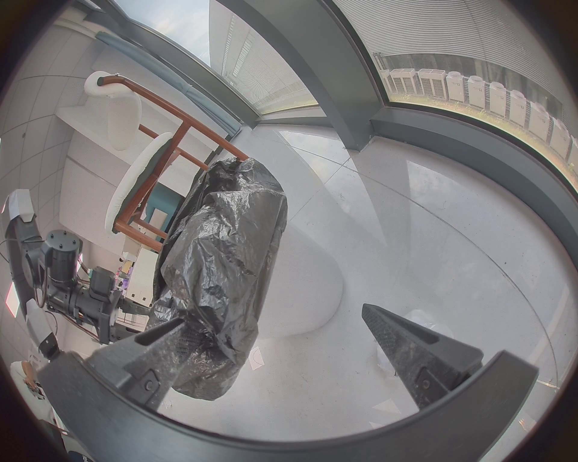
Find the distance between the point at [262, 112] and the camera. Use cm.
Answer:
About 123.0 cm.
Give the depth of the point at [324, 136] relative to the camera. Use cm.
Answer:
About 53.2 cm.
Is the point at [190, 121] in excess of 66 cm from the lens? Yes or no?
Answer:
No.
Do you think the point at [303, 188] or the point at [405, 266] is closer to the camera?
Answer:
The point at [405, 266].
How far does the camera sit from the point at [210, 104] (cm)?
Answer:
About 158.1 cm.
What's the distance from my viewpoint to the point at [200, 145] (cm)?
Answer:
About 208.7 cm.
